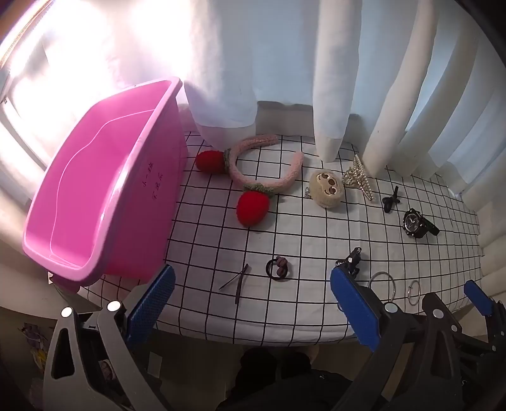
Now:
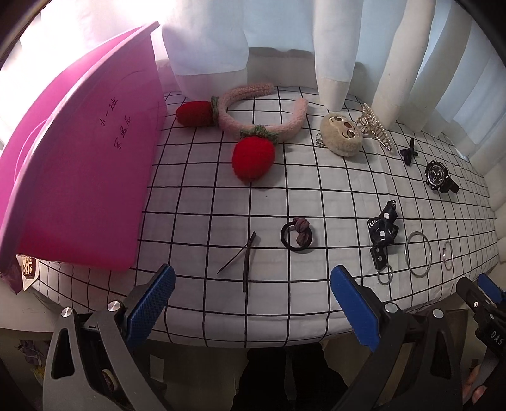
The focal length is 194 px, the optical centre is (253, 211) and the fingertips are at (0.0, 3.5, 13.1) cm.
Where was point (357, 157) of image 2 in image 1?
[338, 207]
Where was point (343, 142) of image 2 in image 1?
[324, 198]
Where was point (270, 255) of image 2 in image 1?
[257, 281]
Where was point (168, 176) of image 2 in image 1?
[188, 213]
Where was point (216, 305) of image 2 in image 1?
[216, 310]
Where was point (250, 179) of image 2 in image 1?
[248, 224]
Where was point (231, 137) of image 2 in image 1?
[238, 186]
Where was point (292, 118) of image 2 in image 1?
[288, 172]
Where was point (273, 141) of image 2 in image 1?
[269, 195]
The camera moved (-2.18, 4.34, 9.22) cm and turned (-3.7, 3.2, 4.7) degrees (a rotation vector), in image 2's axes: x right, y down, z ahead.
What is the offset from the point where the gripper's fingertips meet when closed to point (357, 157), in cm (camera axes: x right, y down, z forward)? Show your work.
Same point in image 1: (338, 207)
Lens distortion: too large to triangulate
Depth ≈ 27.2 cm
Right of the camera ≈ 16.7 cm
Down from the camera ≈ -8.6 cm
From the fingertips = (right, down, depth) − fingertips = (16.7, -8.6, 27.2) − (0.0, 3.5, 13.1) = (16.7, -12.1, 14.1) cm
If I closed now, would that point be between the fingertips? no
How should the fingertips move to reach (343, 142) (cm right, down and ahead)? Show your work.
Same point in image 1: (324, 198)
Lens distortion: too large to triangulate
Depth ≈ 24.2 cm
Right of the camera ≈ 12.7 cm
Down from the camera ≈ -9.8 cm
From the fingertips = (right, down, depth) − fingertips = (12.7, -9.8, 24.2) − (0.0, 3.5, 13.1) = (12.7, -13.3, 11.1) cm
If I closed now, would that point be between the fingertips? no
